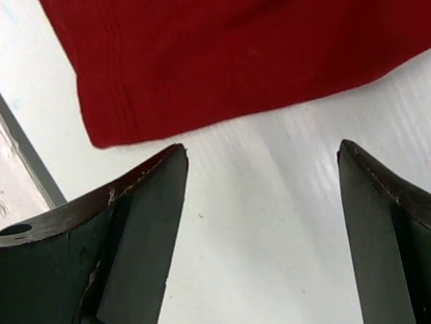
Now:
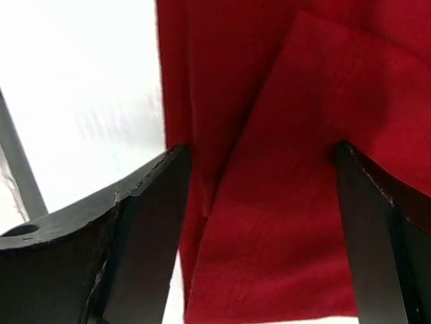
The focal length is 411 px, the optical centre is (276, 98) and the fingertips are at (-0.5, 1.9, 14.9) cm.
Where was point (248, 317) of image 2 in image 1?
[147, 133]
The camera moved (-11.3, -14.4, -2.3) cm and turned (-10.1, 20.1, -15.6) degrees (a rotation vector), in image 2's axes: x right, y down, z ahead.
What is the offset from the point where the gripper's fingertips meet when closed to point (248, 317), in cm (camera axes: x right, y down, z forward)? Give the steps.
Same point in image 1: (147, 133)
Lens distortion: small
Corrected for the turn = (147, 133) rotated by (10.1, -20.1, 15.6) degrees = (-35, -6)
Shift in y = -6 - 317 = -323 px
Pixels from centre = -6 - 98 = -104 px
Depth = (focal length * move down - pixels from centre * move ahead) / shift = (411 * (-14.4) - (-104) * (-2.3)) / (-323) = (-5918.4 - 239.2) / (-323) = -6157.6 / (-323) = 19.1 cm
Right of the camera = (x - centre x) * depth / focal length = (248 - 276) * 19.1 / 411 = -1.3 cm
Down from the camera = (y - centre y) * depth / focal length = (317 - 98) * 19.1 / 411 = 10.2 cm
Offset = (right, down, depth) - fingertips = (-1.3, 10.2, 19.1) - (-0.5, 1.9, 14.9) = (-0.8, 8.3, 4.2) cm
Between the fingers? no
